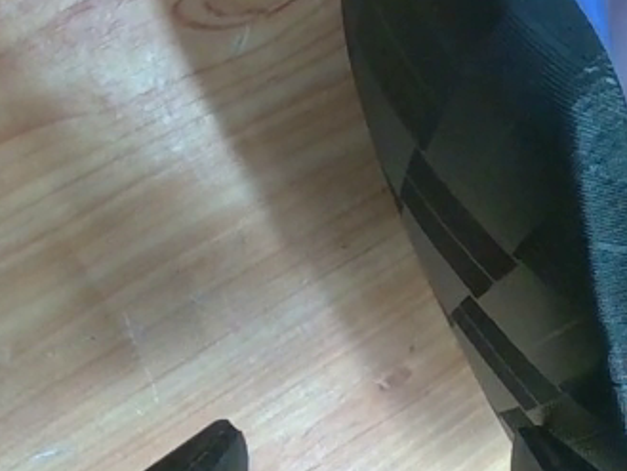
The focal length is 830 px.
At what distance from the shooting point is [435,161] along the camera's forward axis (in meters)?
0.14

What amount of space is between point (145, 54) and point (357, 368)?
85 mm

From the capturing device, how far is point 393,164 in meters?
0.15

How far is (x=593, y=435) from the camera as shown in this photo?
0.12 m

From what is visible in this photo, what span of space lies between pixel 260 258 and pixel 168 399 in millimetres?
35

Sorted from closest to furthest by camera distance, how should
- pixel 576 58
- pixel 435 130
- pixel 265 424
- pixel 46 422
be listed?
pixel 576 58 < pixel 435 130 < pixel 46 422 < pixel 265 424

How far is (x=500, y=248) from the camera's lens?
12.7 cm

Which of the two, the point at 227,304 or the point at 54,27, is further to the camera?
the point at 227,304

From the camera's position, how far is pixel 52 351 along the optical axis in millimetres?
156

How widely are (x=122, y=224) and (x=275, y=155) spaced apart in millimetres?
32

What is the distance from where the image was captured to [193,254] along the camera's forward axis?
16.4 centimetres

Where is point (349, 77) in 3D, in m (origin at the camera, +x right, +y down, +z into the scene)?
(0.008, -0.031, 0.168)

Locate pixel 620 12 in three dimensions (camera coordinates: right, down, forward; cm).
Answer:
(6.2, -4.5, 16.6)

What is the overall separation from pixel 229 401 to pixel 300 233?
4.0 cm

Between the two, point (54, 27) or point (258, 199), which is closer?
point (54, 27)

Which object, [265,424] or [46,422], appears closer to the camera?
[46,422]

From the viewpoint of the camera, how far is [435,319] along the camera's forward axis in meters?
0.20

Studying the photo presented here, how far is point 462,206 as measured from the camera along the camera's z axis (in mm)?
132

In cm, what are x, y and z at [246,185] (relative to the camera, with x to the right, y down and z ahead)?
(-1.3, -0.9, 16.5)

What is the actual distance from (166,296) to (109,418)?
1.09 inches

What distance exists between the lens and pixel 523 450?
132 millimetres

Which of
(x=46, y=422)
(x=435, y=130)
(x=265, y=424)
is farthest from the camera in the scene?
(x=265, y=424)

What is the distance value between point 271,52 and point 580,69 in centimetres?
6.9
